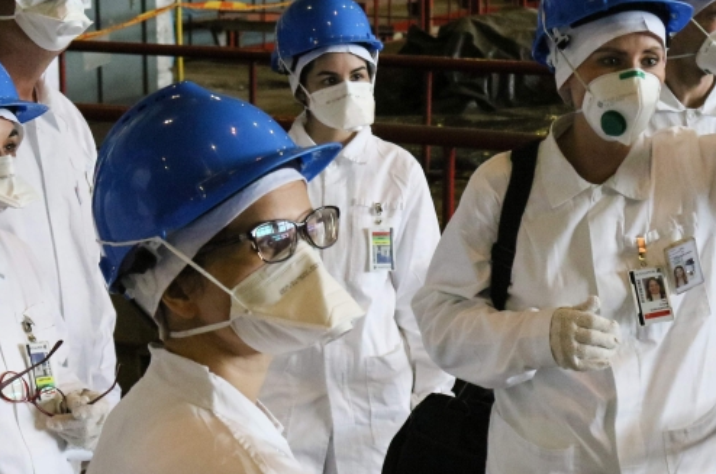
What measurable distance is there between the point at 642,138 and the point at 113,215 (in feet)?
4.90

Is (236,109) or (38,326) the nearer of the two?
(236,109)

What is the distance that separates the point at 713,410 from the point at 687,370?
13cm

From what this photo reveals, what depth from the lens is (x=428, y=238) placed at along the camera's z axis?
3883mm

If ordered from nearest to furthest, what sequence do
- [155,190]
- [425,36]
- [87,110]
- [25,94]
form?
[155,190]
[25,94]
[87,110]
[425,36]

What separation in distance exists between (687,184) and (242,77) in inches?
480

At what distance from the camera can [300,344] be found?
73.0 inches

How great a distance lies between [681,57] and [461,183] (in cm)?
393

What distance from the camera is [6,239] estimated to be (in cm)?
315

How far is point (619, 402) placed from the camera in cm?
267

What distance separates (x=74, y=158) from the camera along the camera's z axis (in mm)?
3843

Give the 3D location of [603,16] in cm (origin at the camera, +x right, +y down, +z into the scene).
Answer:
(56, -50, 289)

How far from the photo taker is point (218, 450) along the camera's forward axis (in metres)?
1.57

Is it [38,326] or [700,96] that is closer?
[38,326]

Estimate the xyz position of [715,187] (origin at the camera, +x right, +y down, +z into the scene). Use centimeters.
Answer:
(79, -11, 283)

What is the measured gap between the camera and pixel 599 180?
2862 millimetres

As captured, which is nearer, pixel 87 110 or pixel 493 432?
pixel 493 432

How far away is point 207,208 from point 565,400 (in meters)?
1.18

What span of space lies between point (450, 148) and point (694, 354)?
208 cm

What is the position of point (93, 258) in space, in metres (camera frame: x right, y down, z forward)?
(-0.78, 0.06, 3.68)

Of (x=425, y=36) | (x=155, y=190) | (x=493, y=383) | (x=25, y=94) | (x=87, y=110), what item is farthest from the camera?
(x=425, y=36)

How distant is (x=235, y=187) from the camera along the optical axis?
179 centimetres

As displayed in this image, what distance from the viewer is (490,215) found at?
287cm
